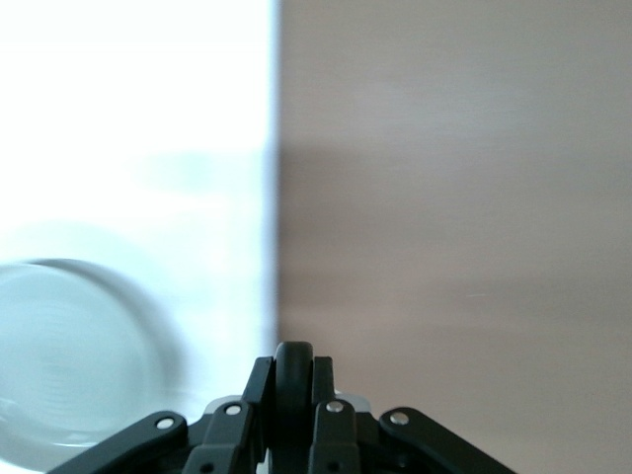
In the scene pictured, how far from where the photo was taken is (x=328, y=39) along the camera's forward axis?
24.7 cm

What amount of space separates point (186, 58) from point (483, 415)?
35.1 centimetres

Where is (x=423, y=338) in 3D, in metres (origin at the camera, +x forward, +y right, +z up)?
(0.296, 0.081, -0.077)

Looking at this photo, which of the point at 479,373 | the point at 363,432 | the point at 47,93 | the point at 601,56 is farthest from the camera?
the point at 479,373

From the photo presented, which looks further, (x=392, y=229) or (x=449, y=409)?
(x=449, y=409)

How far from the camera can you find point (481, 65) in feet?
0.81

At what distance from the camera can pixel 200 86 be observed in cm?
25.8

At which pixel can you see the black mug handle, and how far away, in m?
(293,380), 0.147 m

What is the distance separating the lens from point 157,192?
278 mm

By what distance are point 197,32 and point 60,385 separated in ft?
0.98

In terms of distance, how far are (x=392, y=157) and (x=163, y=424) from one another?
0.696 feet

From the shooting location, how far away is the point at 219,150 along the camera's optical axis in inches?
10.55

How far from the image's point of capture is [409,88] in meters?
0.25

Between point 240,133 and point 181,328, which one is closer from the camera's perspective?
point 240,133

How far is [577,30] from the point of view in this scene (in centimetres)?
23.8

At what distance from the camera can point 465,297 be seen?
28.5 centimetres

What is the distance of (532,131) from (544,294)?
4.69 inches

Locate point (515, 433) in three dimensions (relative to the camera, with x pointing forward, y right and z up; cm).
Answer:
(31.2, 16.3, -16.0)

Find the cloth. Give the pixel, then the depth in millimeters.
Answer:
[127, 118], 266 millimeters
